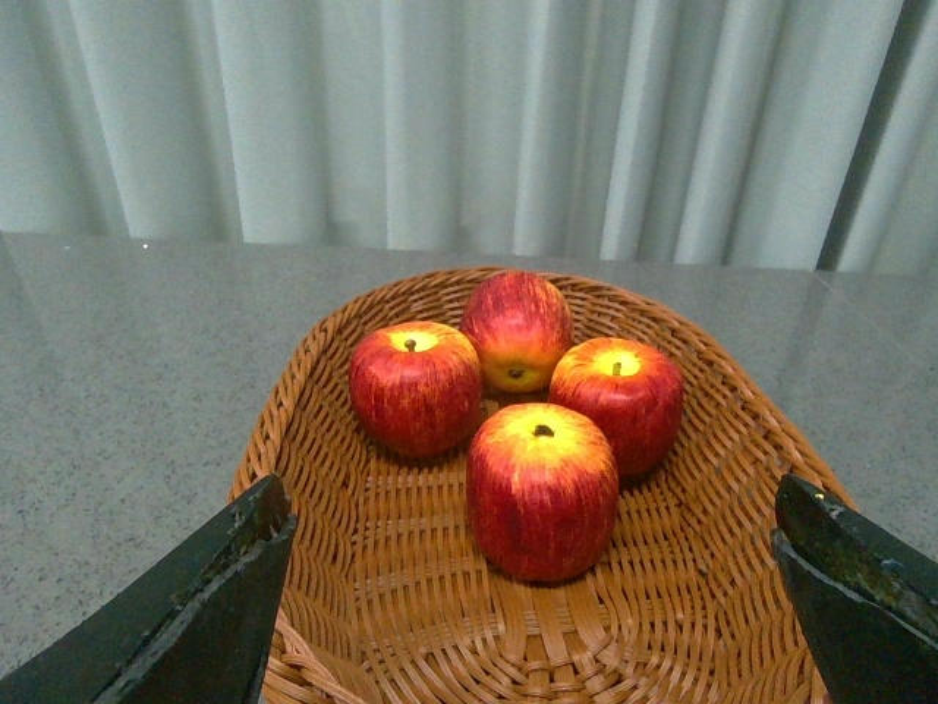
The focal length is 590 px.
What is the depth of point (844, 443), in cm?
36.7
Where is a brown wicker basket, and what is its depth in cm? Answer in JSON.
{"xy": [396, 612], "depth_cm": 23.9}
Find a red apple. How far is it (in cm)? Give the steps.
Position in the image: (620, 382)
Opposite edges: (577, 345), (670, 445)
Apparent size = √((670 - 577)² + (445 - 345)²) = 137 px
Physical size ≈ 6.8 cm
Distance from the camera = focal length · physical size / apparent size = 590 · 6.8 / 137 = 29.3 cm
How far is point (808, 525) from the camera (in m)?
0.089
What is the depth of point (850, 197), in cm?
62.1
